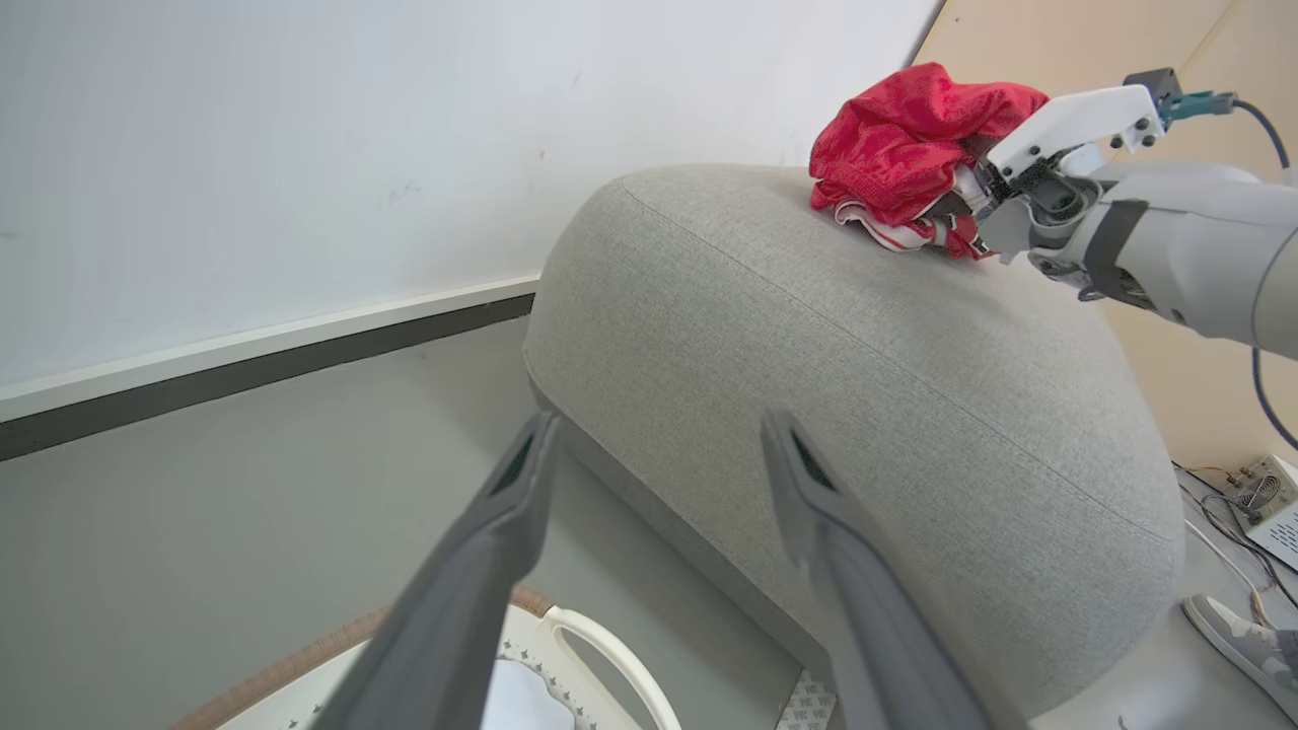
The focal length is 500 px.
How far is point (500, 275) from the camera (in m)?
0.717
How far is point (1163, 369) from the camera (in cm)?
127.9
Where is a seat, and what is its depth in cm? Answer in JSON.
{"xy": [861, 335], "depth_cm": 35.4}
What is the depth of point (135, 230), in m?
0.372
